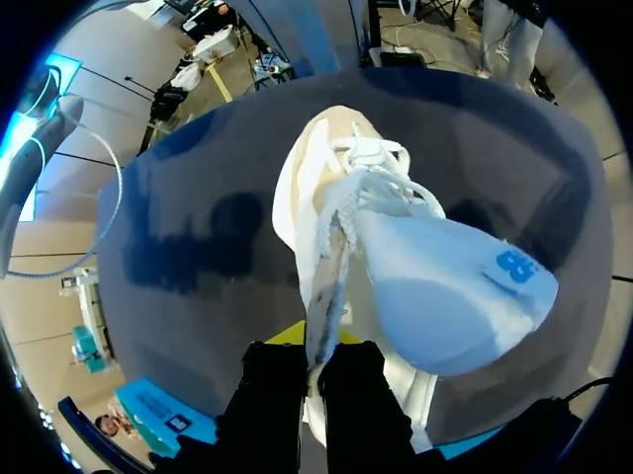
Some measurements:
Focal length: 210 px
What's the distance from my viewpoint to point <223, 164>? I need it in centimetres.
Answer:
About 28.5 cm
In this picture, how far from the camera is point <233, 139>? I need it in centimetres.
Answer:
About 28.1 cm
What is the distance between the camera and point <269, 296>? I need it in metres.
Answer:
About 0.262 m
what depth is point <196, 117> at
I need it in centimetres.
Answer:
About 131.1 cm
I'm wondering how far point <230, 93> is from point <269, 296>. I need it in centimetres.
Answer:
About 166.6 cm
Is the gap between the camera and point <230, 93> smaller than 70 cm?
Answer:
No
